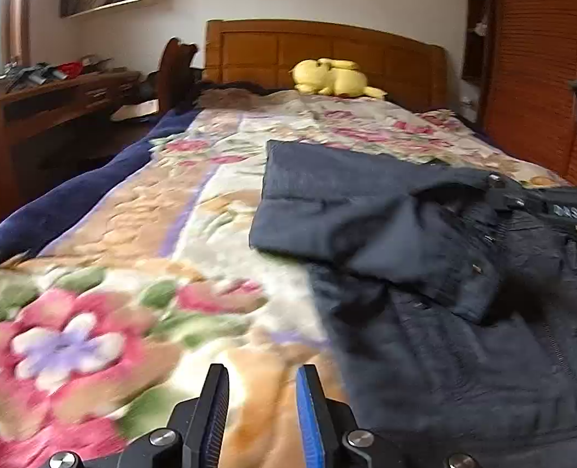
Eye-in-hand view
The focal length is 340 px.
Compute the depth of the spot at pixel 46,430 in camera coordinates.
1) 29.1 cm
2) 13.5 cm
2
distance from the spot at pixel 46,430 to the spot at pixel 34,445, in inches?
0.5 in.
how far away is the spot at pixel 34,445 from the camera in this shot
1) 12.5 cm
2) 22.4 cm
1
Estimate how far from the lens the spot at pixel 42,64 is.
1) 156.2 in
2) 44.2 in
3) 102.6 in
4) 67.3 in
2
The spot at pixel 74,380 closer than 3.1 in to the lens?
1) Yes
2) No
2
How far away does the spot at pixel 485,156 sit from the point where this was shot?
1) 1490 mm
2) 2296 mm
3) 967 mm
3
